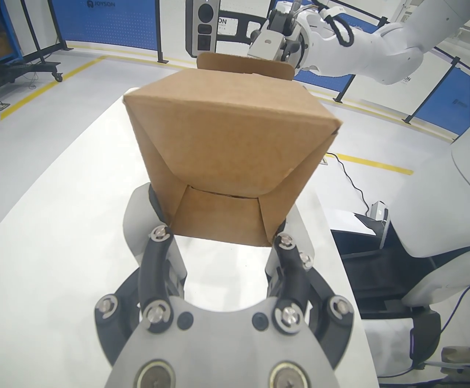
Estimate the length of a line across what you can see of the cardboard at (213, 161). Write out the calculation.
Physical size ~ 8.5 cm
Edge pixels: (155, 192), (321, 104)
Size in pixels = sqrt((321 - 155)**2 + (192 - 104)**2) = 188 px
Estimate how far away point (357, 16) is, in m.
2.05
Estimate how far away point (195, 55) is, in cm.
21.7
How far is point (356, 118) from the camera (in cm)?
249.8
